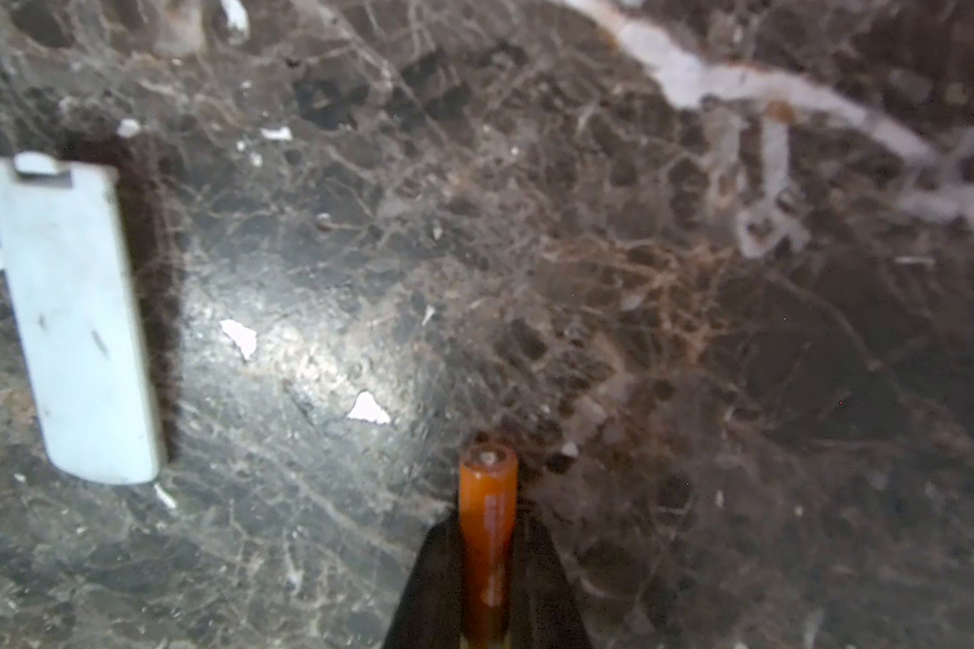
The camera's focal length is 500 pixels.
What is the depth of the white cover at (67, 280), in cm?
9.3
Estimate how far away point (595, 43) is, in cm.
7.9
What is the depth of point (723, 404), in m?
0.088
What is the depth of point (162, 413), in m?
0.103
